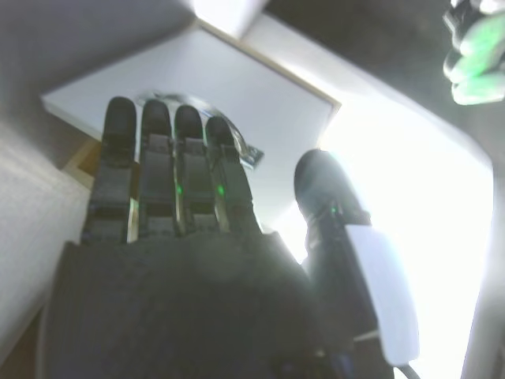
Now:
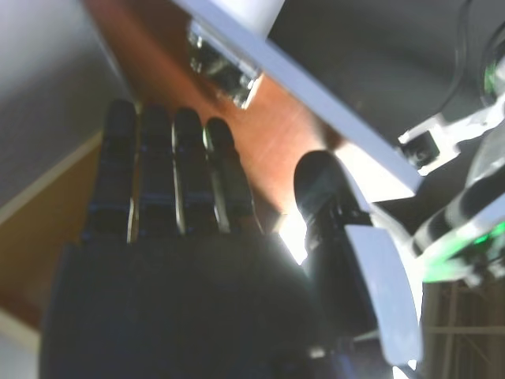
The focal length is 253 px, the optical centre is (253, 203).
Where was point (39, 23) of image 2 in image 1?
out of view
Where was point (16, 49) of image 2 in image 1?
out of view
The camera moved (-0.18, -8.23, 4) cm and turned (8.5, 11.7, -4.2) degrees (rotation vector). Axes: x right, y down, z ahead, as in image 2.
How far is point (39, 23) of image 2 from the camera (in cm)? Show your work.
Match in image 1: out of view, so can't triangulate
Estimated depth ≈ 17.4 cm
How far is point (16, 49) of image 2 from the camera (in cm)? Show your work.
Match in image 1: out of view, so can't triangulate
Estimated depth ≈ 17.1 cm
